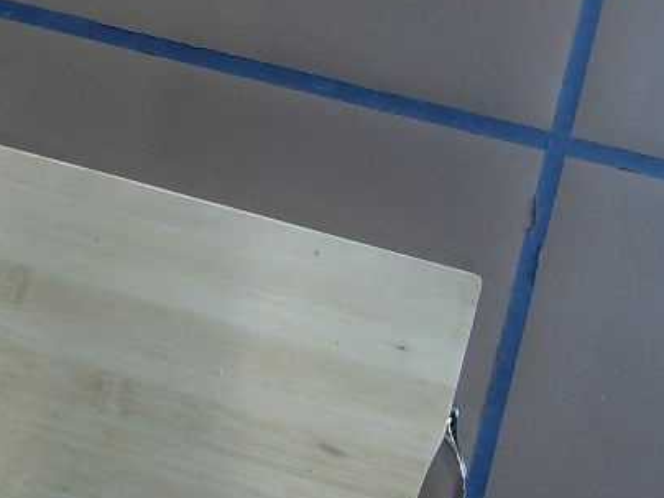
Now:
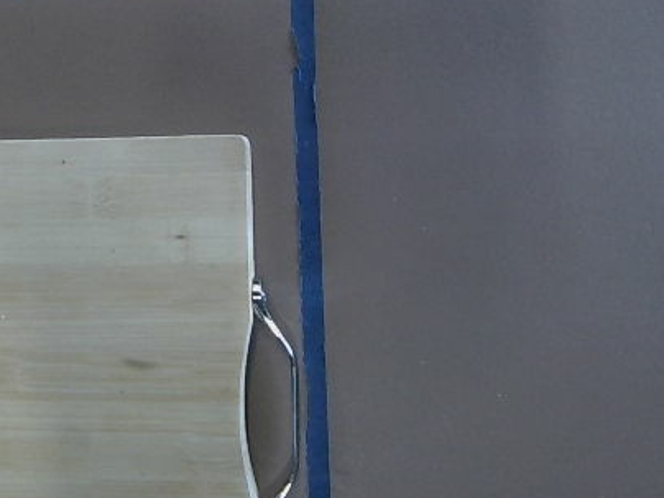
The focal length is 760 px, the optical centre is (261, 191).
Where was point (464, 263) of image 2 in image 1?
[628, 437]
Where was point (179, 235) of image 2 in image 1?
[401, 346]
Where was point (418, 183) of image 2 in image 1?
[608, 357]
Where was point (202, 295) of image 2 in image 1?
[405, 403]
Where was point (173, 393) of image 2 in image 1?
[354, 484]
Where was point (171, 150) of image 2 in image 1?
[412, 269]
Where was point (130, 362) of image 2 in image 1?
[324, 445]
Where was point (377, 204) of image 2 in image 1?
[569, 365]
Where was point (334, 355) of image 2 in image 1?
[497, 487]
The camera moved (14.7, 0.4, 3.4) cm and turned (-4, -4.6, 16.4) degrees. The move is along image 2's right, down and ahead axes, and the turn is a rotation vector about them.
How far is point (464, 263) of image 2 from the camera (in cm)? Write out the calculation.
Same point in image 1: (628, 437)
Lens distortion: small
With the camera's turn undone = (628, 437) rotated by (4, 4.6, -16.4) degrees = (749, 265)
Parallax in x = 749 - 464 = 285 px
Pixels from centre = 749 - 261 = 488 px
Depth = (focal length * move right - pixels from centre * move ahead) / parallax = (760 * 14.7 - 488 * 3.4) / 285 = (11172 - 1659.2) / 285 = 9512.8 / 285 = 33.4 cm
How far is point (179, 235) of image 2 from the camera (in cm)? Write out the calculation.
Same point in image 1: (401, 346)
Lens distortion: small
With the camera's turn undone = (401, 346) rotated by (4, 4.6, -16.4) degrees = (494, 240)
Parallax in x = 494 - 179 = 315 px
Pixels from centre = 494 - 261 = 233 px
Depth = (focal length * move right - pixels from centre * move ahead) / parallax = (760 * 14.7 - 233 * 3.4) / 315 = (11172 - 792.2) / 315 = 10379.8 / 315 = 33.0 cm
